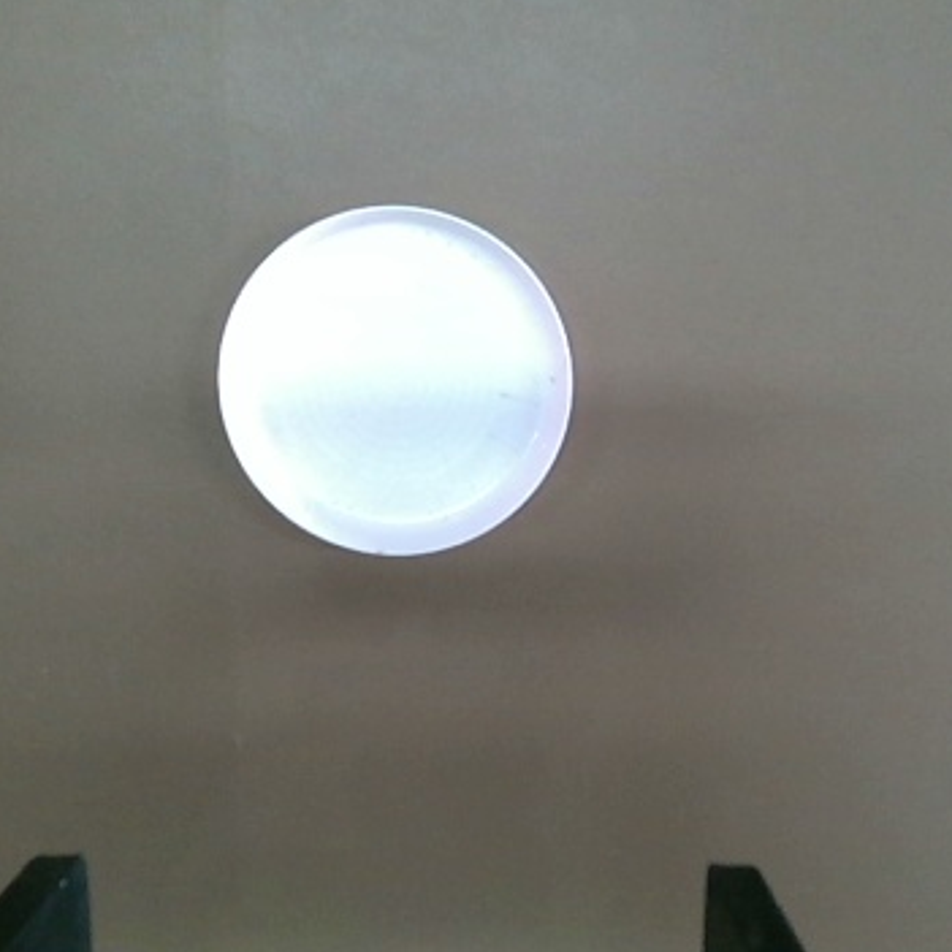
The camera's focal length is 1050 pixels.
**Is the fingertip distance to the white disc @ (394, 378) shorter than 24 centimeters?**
Nope

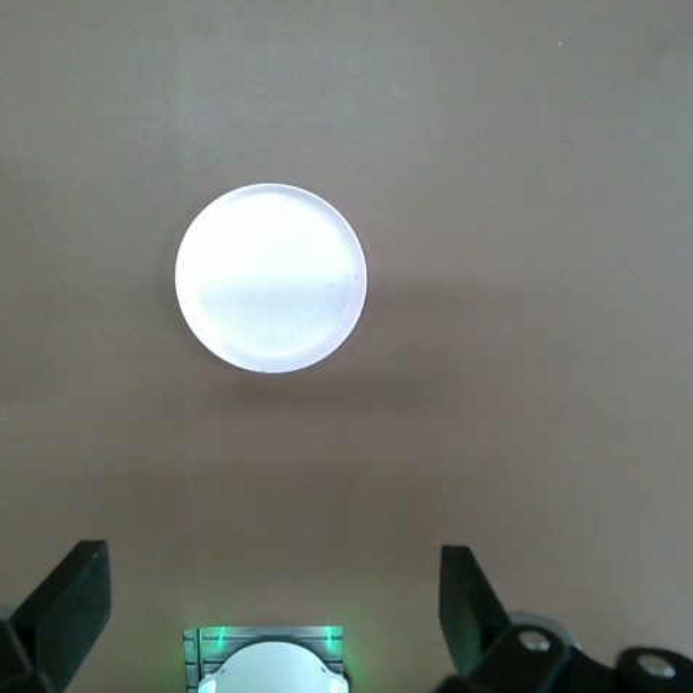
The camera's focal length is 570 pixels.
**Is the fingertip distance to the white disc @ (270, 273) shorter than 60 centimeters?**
Yep

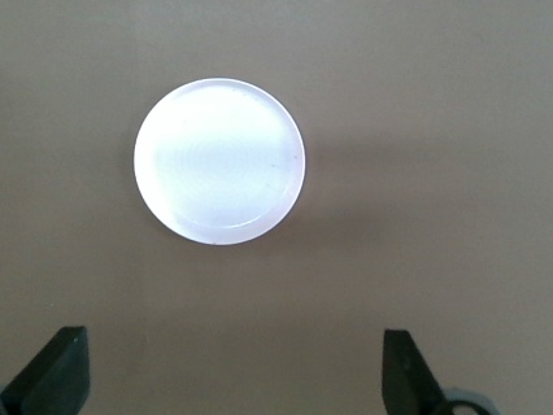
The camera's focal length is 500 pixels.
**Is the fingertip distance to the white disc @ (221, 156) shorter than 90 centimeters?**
Yep

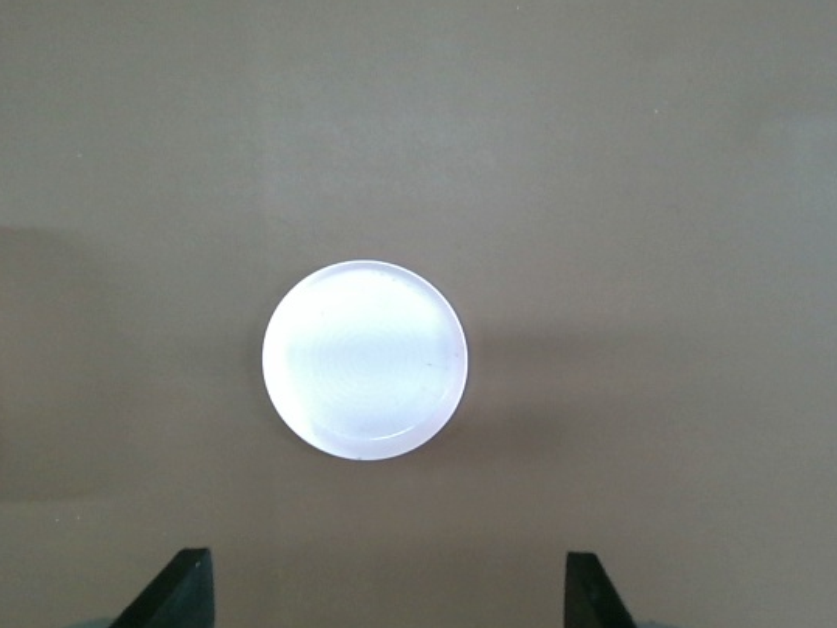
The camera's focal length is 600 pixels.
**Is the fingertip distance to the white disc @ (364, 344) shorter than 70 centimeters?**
Yep

